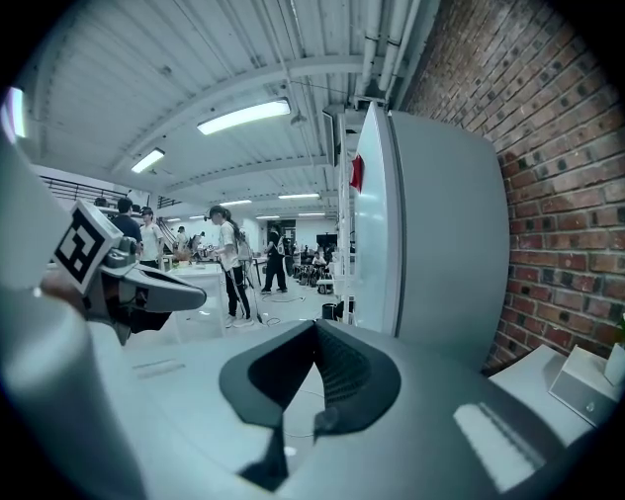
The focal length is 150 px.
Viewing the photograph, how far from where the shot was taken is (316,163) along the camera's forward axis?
2784 millimetres

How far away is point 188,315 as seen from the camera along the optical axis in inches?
68.55

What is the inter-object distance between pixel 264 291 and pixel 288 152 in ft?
9.753

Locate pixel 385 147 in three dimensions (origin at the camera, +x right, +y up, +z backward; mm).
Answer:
(197, 279, -332)

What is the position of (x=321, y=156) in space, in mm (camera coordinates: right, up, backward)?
(185, 1910, -2738)

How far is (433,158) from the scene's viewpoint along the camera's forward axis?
1.038 ft

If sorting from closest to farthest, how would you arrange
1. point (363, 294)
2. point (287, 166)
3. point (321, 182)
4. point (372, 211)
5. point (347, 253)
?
point (372, 211)
point (363, 294)
point (347, 253)
point (287, 166)
point (321, 182)

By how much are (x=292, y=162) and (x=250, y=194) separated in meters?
1.686

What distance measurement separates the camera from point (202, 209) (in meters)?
3.719

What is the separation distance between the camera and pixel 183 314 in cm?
171.7

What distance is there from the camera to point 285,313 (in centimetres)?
219.2

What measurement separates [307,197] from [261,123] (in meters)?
2.313

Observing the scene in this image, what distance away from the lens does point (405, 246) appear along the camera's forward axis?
13.46 inches

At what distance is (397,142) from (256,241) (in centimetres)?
414.1

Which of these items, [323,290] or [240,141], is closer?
[240,141]

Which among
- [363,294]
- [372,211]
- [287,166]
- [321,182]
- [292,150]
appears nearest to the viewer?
[372,211]

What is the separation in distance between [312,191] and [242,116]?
293.4cm

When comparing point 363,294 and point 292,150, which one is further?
point 292,150

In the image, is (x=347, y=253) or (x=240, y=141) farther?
(x=240, y=141)

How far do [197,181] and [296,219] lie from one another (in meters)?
2.973

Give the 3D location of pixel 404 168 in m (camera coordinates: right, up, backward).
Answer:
(0.249, 0.220, -0.332)

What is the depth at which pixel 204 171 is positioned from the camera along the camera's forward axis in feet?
9.718

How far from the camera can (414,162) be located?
326 mm
